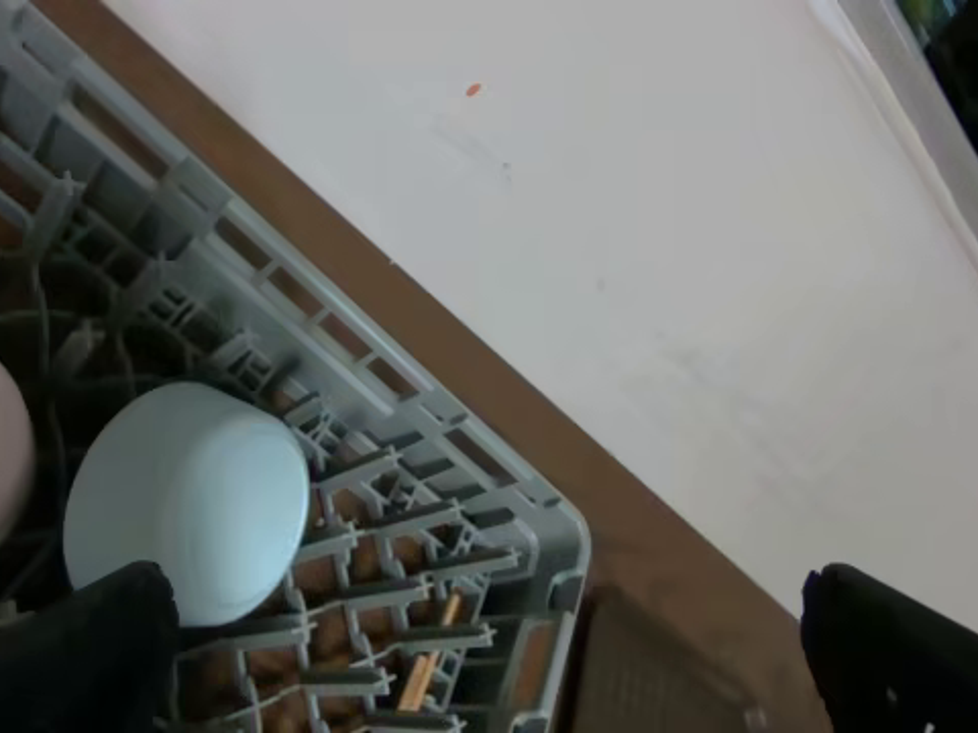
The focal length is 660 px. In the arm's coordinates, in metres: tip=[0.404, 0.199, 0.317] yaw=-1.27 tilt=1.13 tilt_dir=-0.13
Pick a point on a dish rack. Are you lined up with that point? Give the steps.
Dish rack: at (33, 222)
Going straight down, the gripper lands at: (19, 684)
Error right in the picture ≈ -0.065 m (as if seen from straight overhead; perspective puts the point's pixel right of the landing spot)
Error up in the picture ≈ 0.215 m
Picture right, in the arm's axes = (cos(yaw), sin(yaw)) = (cos(-1.27), sin(-1.27)) = (0.296, -0.955)
Picture up, in the arm's axes = (-sin(yaw), cos(yaw)) = (0.955, 0.296)
Move = error right × picture right + error up × picture up = -0.065 × (0.296, -0.955) + 0.215 × (0.955, 0.296) = (0.186, 0.126) m
Target = tip + move = (0.404, 0.199) + (0.186, 0.126) = (0.590, 0.325) m
Distance to move = √(0.186² + 0.126²) = 0.225 m
Lined up (within 0.02 m)? 0.225 ≥ 0.02, so no
